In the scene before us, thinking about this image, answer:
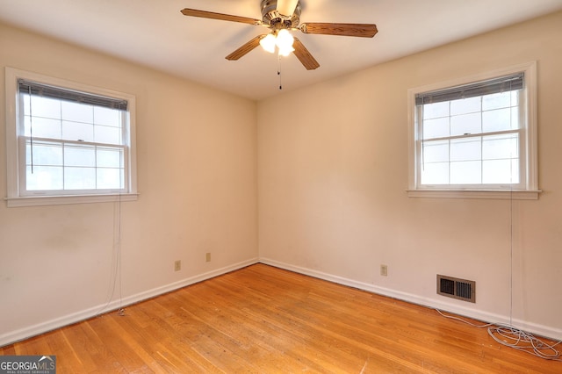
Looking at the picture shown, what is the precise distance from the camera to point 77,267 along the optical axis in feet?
8.13

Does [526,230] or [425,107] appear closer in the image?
[526,230]

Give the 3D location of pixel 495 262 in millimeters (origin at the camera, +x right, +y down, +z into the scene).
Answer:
(1939, 686, 2332)

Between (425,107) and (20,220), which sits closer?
(20,220)

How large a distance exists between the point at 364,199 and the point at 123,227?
2734mm

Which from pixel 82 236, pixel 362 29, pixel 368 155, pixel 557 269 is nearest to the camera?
pixel 362 29

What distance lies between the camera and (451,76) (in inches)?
98.9

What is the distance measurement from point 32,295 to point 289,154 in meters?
3.12

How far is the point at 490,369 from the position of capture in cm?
179

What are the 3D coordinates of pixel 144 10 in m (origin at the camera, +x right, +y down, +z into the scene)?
(-1.05, -1.36, 1.98)

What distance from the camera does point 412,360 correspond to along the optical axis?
1.89 metres

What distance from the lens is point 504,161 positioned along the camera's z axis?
232 cm

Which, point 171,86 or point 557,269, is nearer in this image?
point 557,269

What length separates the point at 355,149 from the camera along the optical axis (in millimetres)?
3158

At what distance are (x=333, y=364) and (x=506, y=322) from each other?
65.3 inches

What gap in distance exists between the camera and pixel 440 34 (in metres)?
2.35

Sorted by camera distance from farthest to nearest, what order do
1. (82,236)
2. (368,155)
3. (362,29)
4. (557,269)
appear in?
(368,155)
(82,236)
(557,269)
(362,29)

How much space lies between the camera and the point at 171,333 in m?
2.25

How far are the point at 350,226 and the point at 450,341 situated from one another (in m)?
1.45

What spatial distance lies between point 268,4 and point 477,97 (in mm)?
2090

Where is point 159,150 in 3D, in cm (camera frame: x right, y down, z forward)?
(-144, -43, 306)

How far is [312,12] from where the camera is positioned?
6.70ft

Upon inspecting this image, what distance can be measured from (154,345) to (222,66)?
2811 millimetres
